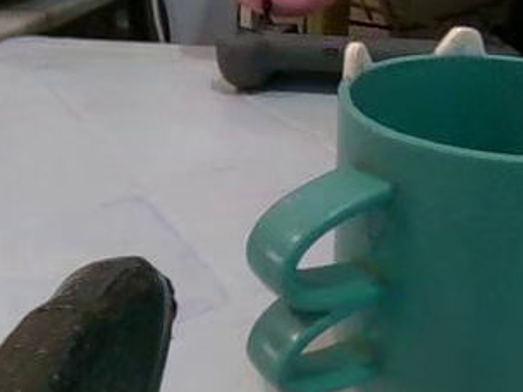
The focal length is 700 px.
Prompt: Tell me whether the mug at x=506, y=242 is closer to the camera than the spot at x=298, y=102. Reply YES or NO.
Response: YES.

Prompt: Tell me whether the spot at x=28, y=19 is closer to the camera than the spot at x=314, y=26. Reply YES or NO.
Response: NO.

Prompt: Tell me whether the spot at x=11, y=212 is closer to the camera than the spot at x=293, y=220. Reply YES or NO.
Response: NO.

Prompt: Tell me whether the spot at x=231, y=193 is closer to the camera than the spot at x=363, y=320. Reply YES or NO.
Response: NO.

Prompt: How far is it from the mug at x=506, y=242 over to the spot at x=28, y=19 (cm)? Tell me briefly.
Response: That's roughly 65.0 centimetres.

